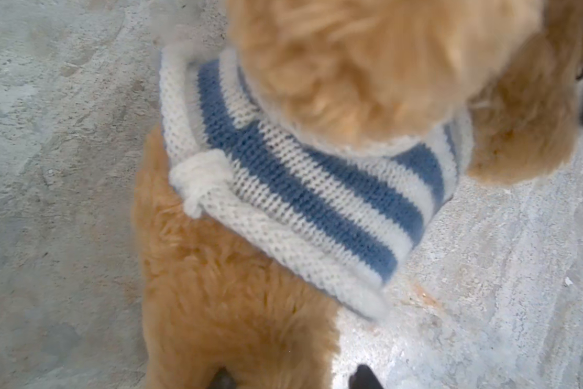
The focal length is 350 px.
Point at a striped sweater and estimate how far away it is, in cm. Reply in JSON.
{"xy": [332, 210], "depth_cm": 9.0}
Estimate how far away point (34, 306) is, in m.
0.167
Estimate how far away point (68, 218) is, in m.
0.177
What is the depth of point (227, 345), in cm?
9.2
